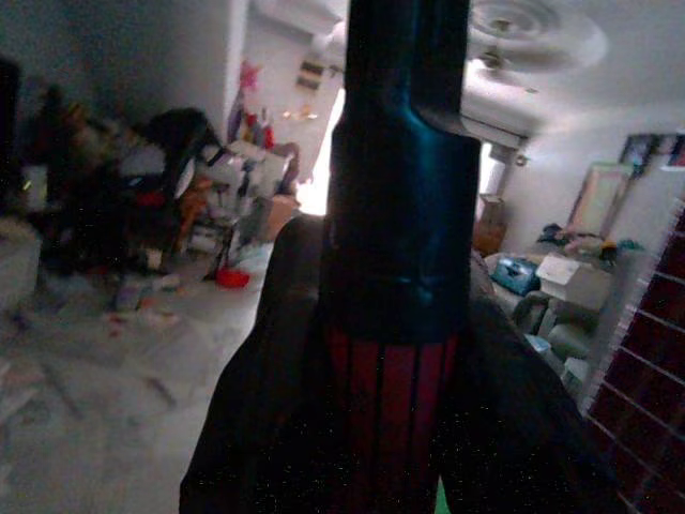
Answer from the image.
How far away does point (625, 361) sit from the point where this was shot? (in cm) 52.7 centimetres.
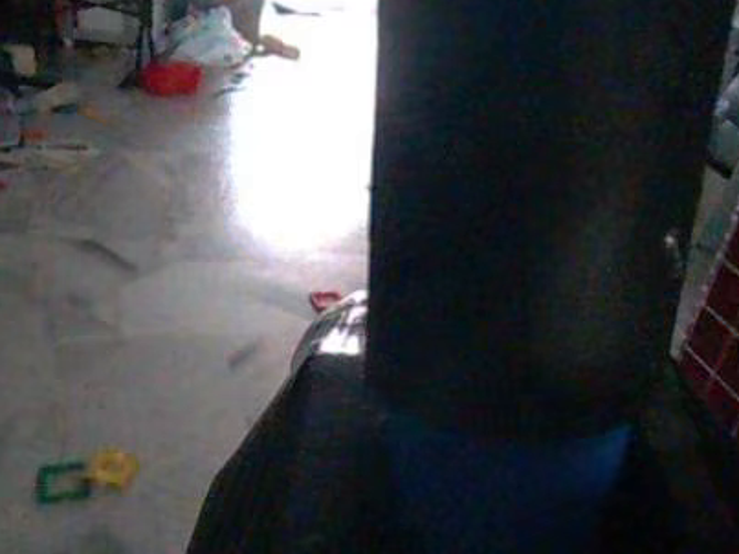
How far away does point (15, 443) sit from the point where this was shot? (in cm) 111.8 centimetres.
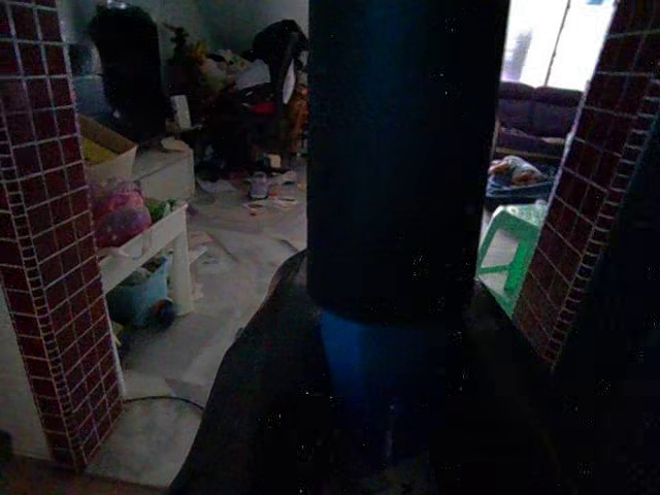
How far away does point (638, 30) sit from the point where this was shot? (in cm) 54.0 centimetres.
